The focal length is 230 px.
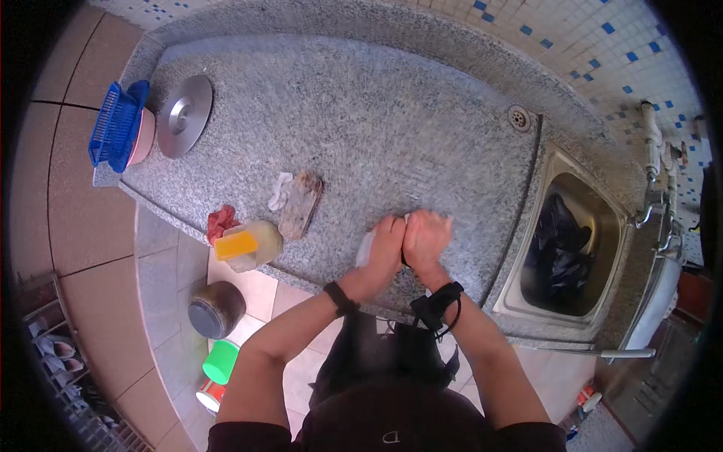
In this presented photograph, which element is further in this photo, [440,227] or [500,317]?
[500,317]

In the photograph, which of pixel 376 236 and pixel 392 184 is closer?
pixel 376 236

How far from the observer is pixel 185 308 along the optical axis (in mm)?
1228

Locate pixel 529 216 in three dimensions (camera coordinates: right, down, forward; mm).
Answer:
(381, -13, 444)

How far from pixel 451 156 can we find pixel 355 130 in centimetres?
20.7

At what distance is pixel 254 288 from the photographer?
1.376m

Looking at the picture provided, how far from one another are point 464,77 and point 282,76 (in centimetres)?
42.6

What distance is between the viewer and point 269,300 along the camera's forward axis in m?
1.435

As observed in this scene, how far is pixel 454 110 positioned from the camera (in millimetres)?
440

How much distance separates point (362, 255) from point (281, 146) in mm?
292

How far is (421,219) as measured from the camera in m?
0.401

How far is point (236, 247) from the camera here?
14.61 inches

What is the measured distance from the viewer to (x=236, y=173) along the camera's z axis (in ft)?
1.577

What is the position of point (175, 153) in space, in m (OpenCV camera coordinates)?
(-0.570, -0.205, 0.491)

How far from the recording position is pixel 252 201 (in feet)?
1.581

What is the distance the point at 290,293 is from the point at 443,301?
1.346m

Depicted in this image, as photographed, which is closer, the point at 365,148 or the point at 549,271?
the point at 365,148

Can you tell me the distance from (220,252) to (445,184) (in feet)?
1.523

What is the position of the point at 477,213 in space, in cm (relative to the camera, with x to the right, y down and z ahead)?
(24.1, -2.0, 46.3)

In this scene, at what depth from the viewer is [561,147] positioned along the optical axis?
0.435 meters

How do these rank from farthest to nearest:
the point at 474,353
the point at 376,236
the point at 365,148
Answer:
the point at 365,148 → the point at 376,236 → the point at 474,353

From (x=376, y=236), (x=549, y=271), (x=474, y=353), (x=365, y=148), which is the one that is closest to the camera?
(x=474, y=353)

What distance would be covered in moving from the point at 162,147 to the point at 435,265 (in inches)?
32.88
